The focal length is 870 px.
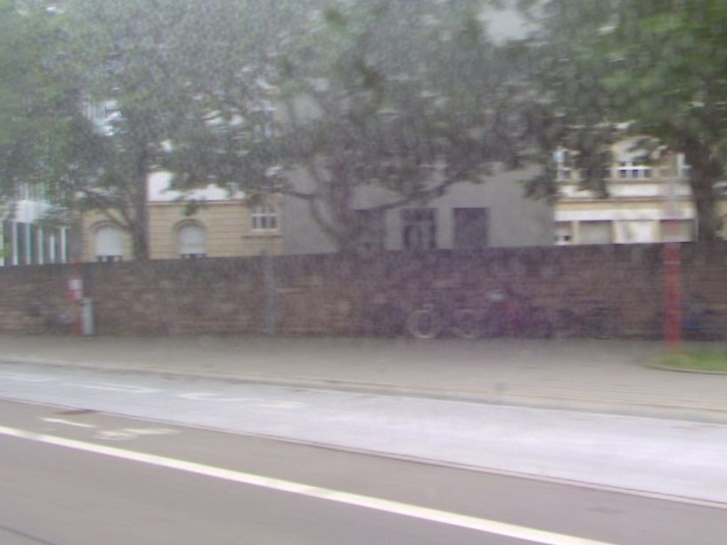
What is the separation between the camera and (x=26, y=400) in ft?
49.4

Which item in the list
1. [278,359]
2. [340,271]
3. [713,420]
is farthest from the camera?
[340,271]

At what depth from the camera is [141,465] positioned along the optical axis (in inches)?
342

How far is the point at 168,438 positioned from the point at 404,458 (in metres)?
3.14

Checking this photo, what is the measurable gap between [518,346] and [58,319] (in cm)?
1737

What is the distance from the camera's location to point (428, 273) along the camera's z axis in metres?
22.7

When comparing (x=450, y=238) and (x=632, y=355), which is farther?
(x=450, y=238)

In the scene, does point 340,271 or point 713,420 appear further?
point 340,271

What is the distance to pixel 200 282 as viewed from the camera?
26.7 metres

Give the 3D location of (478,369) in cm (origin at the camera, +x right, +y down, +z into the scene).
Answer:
(199, 160, 1486)

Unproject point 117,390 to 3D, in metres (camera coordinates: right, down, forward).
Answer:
(-4.21, 1.98, 15.77)

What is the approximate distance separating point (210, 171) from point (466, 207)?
11.5m

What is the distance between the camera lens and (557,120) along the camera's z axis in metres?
25.3

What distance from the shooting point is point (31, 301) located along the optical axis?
102ft

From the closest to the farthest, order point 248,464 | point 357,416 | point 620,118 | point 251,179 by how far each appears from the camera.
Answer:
point 248,464
point 357,416
point 620,118
point 251,179

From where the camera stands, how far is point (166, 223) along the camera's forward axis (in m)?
49.9

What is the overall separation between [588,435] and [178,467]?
4283 mm

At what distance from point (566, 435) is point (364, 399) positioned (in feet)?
14.2

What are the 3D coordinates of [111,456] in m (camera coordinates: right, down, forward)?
(-2.54, 1.81, 9.25)

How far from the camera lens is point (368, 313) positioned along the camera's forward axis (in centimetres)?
2324

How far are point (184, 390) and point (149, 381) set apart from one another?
1884 mm

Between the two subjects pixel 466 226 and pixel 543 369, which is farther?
pixel 466 226

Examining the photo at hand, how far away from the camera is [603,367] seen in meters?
14.3
